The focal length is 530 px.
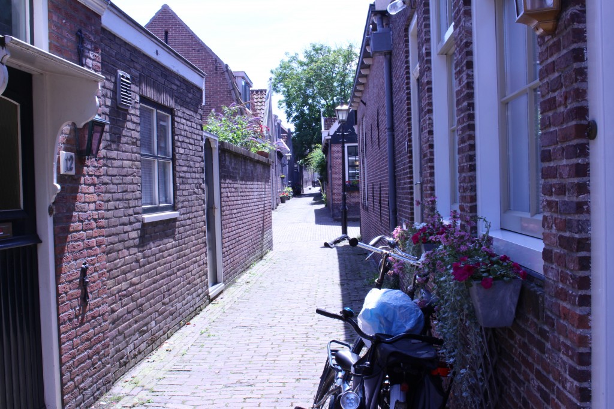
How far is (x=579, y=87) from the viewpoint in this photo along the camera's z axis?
2057 millimetres

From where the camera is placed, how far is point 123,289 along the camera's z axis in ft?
17.0

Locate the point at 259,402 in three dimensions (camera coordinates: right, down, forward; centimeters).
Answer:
(-40, 166, 445)

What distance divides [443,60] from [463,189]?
1714mm

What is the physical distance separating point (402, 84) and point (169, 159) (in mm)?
3362

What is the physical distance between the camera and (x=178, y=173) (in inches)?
269

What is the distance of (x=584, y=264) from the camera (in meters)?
2.06

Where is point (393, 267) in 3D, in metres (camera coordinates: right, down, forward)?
(0.71, 0.52, 4.38)

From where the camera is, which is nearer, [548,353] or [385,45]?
[548,353]

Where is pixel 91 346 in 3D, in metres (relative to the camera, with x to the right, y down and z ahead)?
(-1.79, 1.18, 4.40)

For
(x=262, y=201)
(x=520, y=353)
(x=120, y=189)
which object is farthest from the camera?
(x=262, y=201)

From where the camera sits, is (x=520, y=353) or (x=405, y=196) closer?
(x=520, y=353)

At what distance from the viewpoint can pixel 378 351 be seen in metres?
2.90

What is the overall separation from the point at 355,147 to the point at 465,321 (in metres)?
23.6

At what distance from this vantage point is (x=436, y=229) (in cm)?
441

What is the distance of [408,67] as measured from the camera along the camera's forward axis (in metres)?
6.97

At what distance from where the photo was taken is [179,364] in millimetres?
5516

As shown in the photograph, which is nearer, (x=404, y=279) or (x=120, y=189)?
(x=120, y=189)

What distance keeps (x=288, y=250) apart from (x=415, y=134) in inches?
361

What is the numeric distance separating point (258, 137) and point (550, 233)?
38.4 ft

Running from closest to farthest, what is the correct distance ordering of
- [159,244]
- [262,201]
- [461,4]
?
[461,4]
[159,244]
[262,201]

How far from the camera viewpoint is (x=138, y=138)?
18.5ft

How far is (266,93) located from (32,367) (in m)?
32.7
